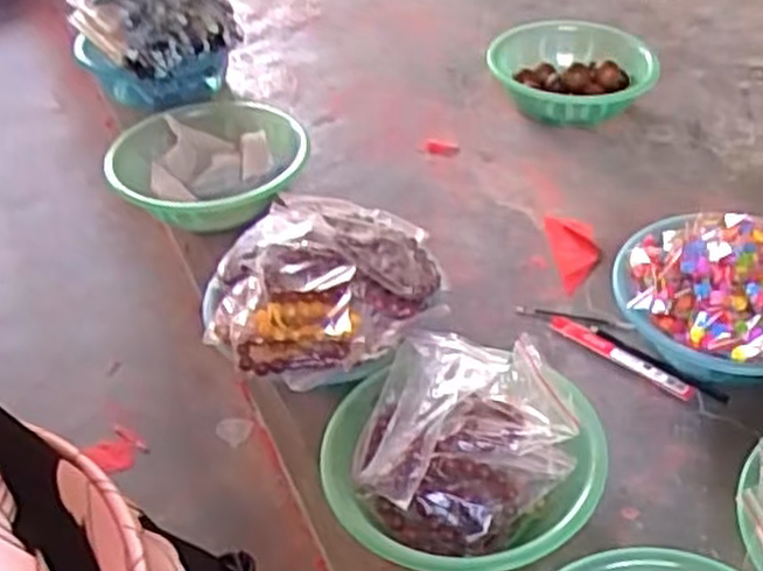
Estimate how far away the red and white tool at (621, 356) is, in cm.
91.5
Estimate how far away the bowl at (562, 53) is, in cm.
127.1
